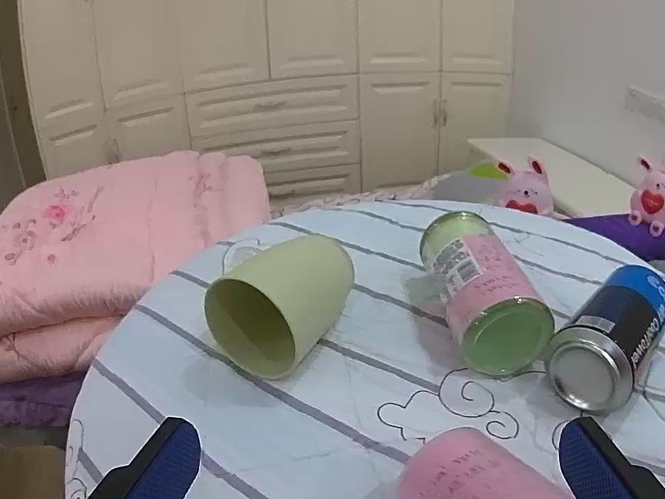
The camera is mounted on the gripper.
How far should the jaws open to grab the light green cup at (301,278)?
73mm
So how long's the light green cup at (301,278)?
117mm
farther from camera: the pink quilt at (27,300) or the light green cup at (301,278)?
the pink quilt
